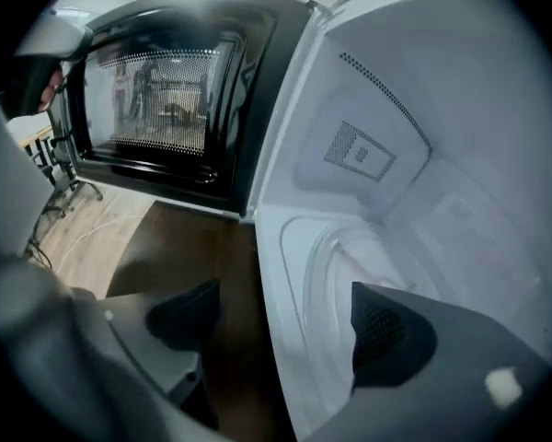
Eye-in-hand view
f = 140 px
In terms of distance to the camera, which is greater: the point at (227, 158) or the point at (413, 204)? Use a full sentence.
Of the point at (227, 158) and the point at (413, 204), the more remote from the camera is the point at (413, 204).
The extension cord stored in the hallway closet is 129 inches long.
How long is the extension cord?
129 inches
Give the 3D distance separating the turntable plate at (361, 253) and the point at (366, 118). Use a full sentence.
The turntable plate at (361, 253) and the point at (366, 118) are 17.1 cm apart.
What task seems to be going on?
Reaching into an open microwave
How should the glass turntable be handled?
Grip it gently by the rim and keep it level, since glass can chip or break.
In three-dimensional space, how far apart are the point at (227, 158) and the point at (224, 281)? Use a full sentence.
The distance of the point at (227, 158) from the point at (224, 281) is about 13.8 cm.
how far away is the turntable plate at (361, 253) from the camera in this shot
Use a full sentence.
In camera coordinates, the turntable plate at (361, 253) has a depth of 16.6 cm.
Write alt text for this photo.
A wrist camera view of a gripper in front of an open microwave with a white interior.
